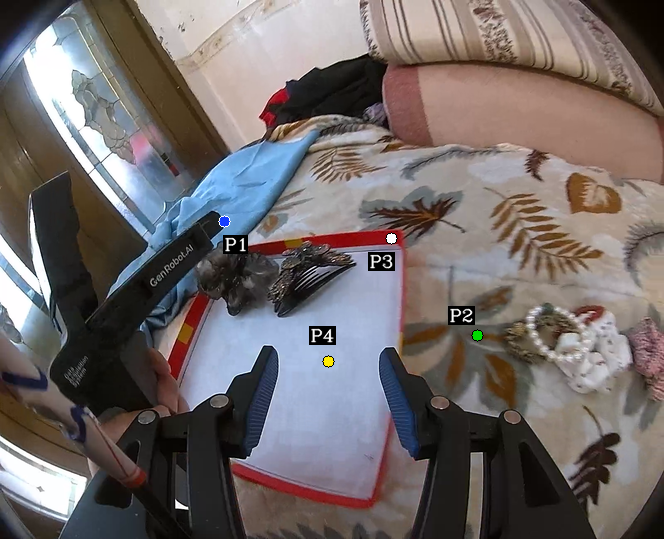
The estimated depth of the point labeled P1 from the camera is 0.461 m.
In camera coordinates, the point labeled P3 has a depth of 0.278 m.
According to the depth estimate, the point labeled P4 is 0.229 m from the camera.
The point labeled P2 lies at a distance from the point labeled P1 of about 0.462 m.
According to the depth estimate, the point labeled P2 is 0.198 m from the camera.
